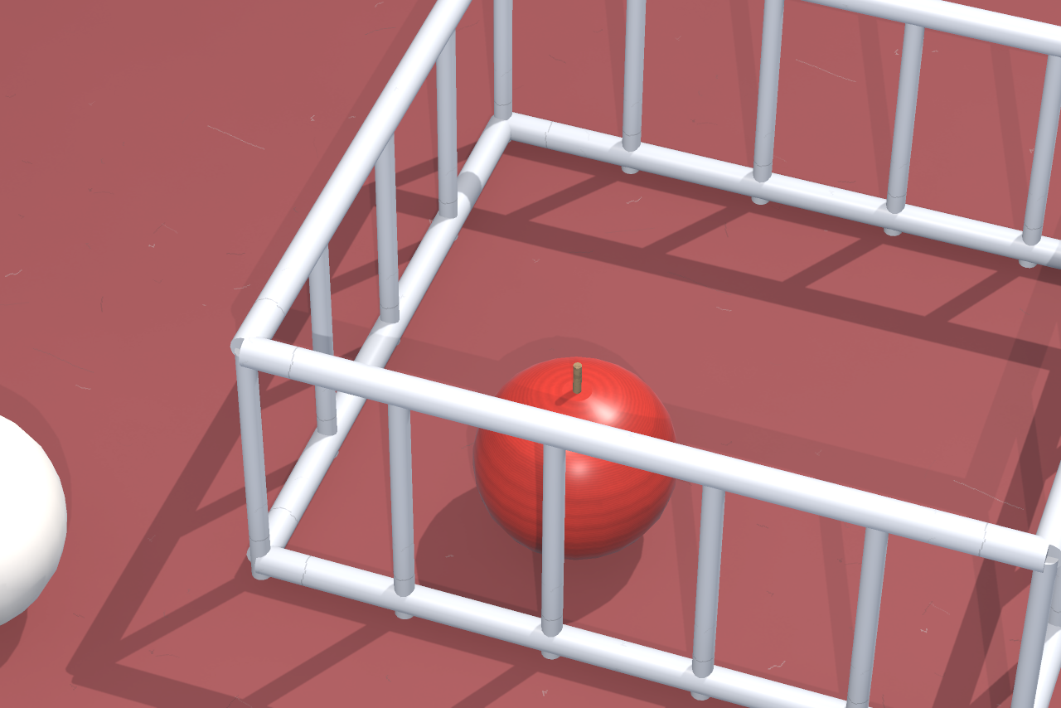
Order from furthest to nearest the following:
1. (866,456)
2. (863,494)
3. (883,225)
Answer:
1. (883,225)
2. (866,456)
3. (863,494)

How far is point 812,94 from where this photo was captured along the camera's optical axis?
45.42 inches

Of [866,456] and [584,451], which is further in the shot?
[866,456]

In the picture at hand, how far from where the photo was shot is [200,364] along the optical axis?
3.469ft

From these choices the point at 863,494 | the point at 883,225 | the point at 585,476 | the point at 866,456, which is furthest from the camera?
the point at 883,225

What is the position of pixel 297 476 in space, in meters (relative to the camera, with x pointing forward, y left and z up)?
(1.008, 0.070, -0.037)

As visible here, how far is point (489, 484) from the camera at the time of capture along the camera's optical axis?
97.5 cm

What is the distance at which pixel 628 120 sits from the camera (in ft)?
3.633

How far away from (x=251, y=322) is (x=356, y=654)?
0.350ft

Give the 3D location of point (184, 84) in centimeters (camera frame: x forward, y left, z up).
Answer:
(115.5, 11.9, 9.2)

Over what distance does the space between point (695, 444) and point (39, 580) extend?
209 millimetres

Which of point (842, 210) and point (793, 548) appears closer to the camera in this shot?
point (793, 548)

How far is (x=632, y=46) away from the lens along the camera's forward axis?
1.086m

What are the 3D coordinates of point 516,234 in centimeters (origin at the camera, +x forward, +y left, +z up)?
(110.2, 0.4, 3.9)

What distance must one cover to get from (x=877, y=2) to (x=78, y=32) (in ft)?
0.977

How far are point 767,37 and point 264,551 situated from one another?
0.233 m

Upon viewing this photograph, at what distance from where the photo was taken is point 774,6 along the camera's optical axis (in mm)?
1055

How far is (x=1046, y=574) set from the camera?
87.8cm

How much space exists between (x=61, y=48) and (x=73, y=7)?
2.3cm

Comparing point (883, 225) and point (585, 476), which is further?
point (883, 225)

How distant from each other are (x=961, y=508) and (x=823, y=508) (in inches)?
5.41

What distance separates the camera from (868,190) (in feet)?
3.668

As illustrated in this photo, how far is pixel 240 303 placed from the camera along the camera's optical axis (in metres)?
1.077
